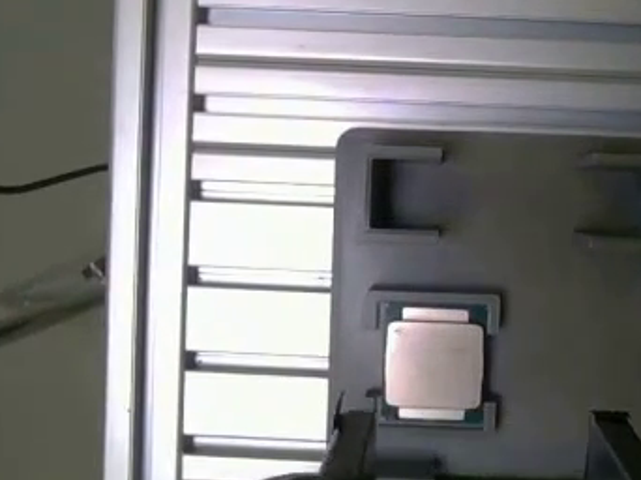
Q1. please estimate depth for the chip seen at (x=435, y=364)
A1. 31.7 cm

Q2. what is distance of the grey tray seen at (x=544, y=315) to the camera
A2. 32.3 cm

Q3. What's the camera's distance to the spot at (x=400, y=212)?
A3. 33.0 cm

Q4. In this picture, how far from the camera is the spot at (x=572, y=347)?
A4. 32.3 cm

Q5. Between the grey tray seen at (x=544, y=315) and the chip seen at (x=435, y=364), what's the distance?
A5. 5.4 cm

